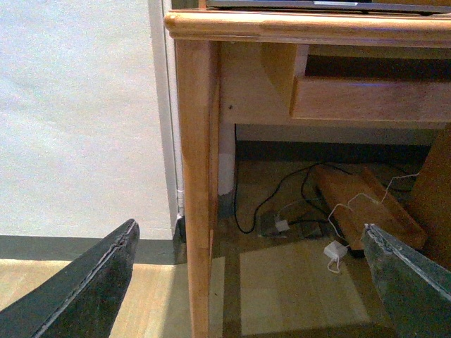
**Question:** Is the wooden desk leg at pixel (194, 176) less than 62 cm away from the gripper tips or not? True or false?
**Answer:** True.

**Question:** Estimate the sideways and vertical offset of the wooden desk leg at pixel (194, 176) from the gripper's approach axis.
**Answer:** 5.2 cm to the left / 13.3 cm down.

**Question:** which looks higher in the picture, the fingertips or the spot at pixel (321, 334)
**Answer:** The fingertips.

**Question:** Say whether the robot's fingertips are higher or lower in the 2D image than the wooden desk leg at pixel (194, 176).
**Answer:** Lower.

